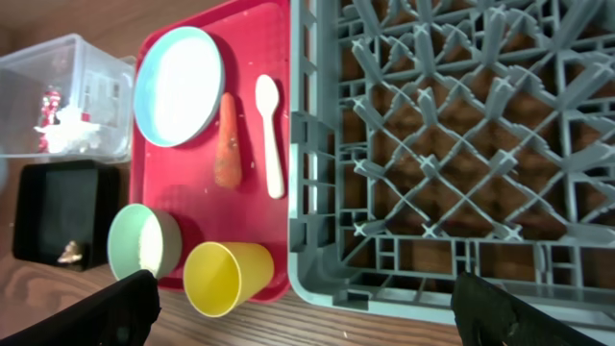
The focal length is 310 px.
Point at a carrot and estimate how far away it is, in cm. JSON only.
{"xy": [227, 168], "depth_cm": 39.0}
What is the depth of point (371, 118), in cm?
28.6
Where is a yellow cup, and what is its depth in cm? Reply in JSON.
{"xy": [244, 259], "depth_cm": 32.7}
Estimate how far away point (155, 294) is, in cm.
9.5
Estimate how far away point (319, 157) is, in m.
0.314
